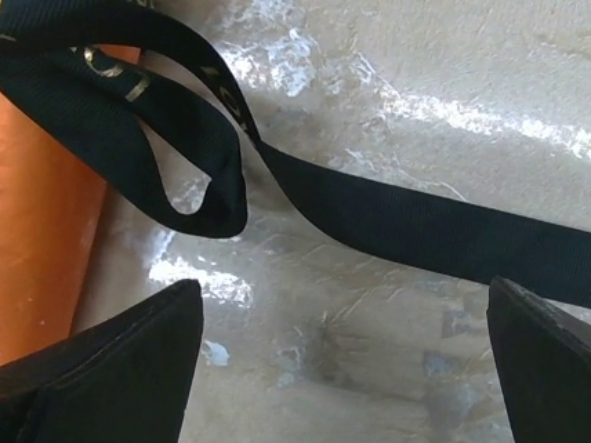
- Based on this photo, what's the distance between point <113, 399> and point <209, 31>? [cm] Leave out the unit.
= 13.2
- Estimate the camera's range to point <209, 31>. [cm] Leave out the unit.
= 18.8
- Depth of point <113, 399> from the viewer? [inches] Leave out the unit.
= 3.8
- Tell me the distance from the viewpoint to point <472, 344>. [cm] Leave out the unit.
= 17.7
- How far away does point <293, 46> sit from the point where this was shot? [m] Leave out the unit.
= 0.183
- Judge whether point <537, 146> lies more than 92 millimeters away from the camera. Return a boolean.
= true
